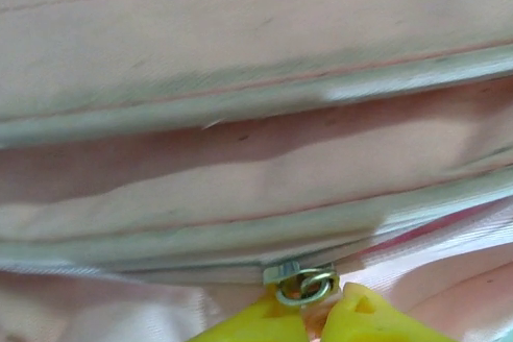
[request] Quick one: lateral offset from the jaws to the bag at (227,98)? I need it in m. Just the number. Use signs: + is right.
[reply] -0.016
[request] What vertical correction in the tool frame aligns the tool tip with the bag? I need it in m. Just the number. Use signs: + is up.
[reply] 0.050
